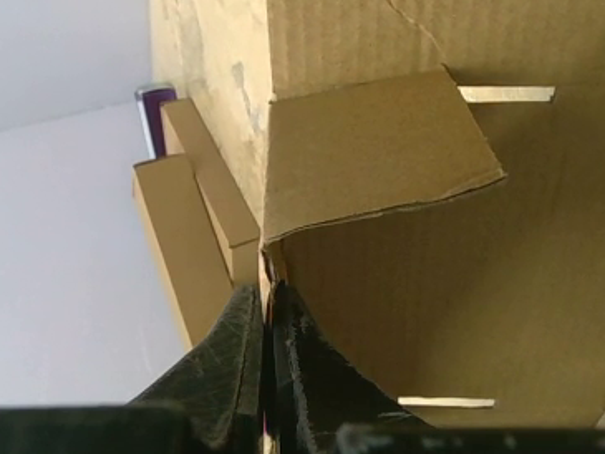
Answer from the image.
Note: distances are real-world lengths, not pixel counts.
> How far off is the spot at pixel (67,255) from the spot at pixel (506,7)?
They're about 74.7 cm apart.
> Is distance camera to the spot at pixel (493,280) smaller than 30 cm?
Yes
> Does the spot at pixel (67,255) lie farther from the camera than the spot at pixel (401,113)?
Yes
> how about the spot at pixel (506,7), is it farther than 6 cm from the camera
Yes
> Estimate the distance that separates the spot at pixel (438,88) and the spot at pixel (401,113).
Just about 1.0 cm.
> how far away is the spot at pixel (438,88) from the camera in this shot
It's 13.5 cm away.
> How do the spot at pixel (567,295) and the spot at pixel (188,302) compare, which is closer to the camera?
It looks like the spot at pixel (567,295) is nearer.
